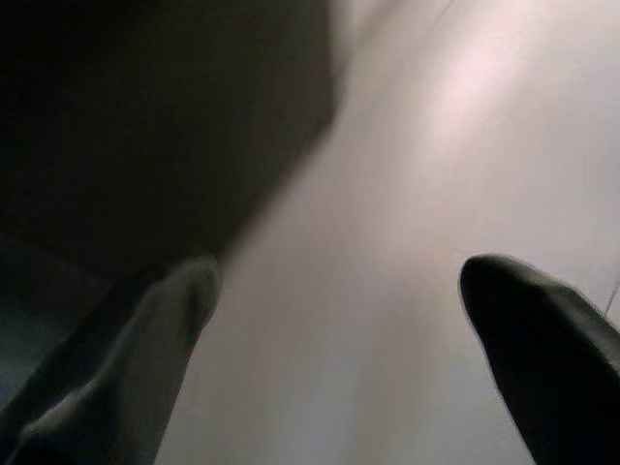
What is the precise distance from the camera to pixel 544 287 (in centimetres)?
7.3

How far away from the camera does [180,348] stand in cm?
8.5

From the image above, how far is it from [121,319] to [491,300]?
0.076m

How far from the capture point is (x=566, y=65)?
0.890 metres

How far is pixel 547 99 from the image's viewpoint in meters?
0.876

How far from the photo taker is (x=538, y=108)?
34.27 inches

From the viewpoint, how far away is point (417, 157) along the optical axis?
0.832 meters

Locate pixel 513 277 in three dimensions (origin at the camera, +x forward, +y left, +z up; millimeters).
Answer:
(81, -42, -10)

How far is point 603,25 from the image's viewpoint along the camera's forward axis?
0.930 metres

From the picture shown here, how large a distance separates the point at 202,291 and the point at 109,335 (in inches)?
1.33

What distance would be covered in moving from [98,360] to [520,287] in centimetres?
7.7

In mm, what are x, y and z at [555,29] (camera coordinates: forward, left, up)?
(895, -561, 455)

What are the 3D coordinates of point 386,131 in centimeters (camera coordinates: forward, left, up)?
(83.2, -16.0, 20.5)

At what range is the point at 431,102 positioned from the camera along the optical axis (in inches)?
32.95

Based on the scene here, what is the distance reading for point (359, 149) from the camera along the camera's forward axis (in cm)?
82.9

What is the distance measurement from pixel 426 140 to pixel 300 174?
0.915 ft
